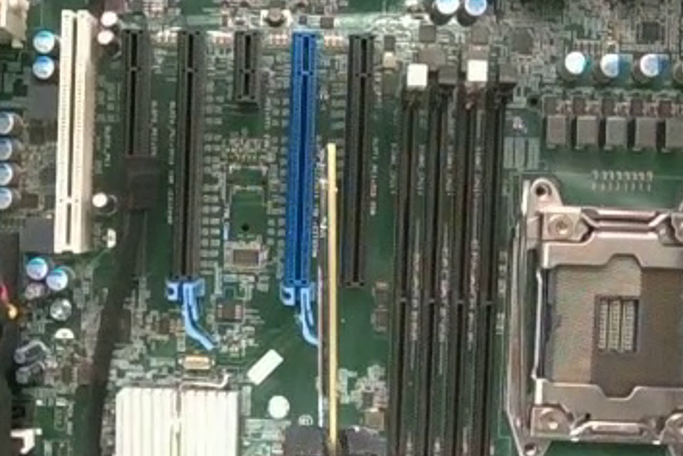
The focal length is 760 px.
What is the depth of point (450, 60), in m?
0.27
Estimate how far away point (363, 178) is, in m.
0.27
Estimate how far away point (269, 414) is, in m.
0.28
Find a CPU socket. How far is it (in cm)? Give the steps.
Pixel: (614, 286)
Opposite edges: (611, 440), (620, 209)
Size in the image = √((620 − 611)² + (440 − 209)²) = 231 px
Physical size ≈ 8.3 cm
Depth = focal length × physical size / size in the image = 760 × 8.3 / 231 = 27.3 cm
